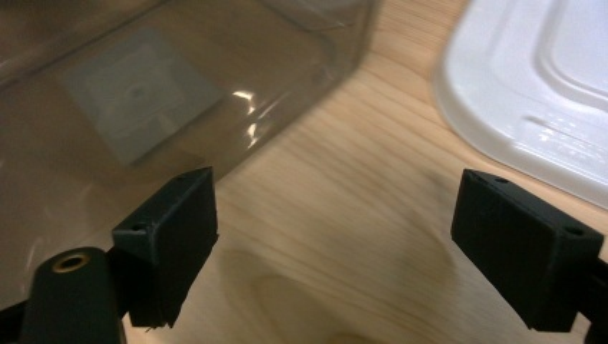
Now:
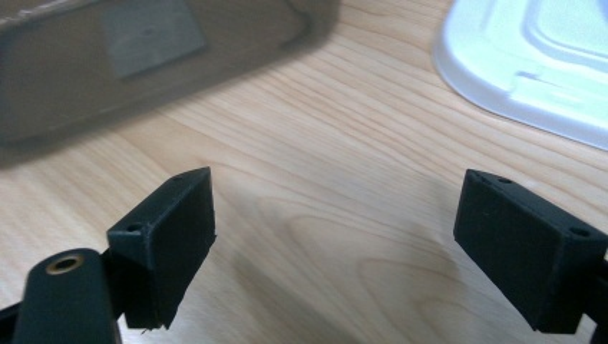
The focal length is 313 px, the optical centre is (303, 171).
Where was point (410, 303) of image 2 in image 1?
out of view
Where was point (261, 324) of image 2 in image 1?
out of view
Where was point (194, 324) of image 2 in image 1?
out of view
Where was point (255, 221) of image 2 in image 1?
[221, 278]
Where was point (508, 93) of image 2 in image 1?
[512, 141]
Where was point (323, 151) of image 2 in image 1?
[302, 196]
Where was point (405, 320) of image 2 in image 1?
out of view
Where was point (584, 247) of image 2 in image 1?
on the gripper
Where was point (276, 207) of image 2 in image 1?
[245, 262]
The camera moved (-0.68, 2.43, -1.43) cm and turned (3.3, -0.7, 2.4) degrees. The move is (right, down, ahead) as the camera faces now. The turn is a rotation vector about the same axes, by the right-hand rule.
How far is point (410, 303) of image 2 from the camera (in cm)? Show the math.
Same point in image 1: out of view, so can't triangulate
Estimated depth ≈ 9.9 cm
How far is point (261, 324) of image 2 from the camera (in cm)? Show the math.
Same point in image 1: out of view, so can't triangulate
Estimated depth ≈ 9.9 cm
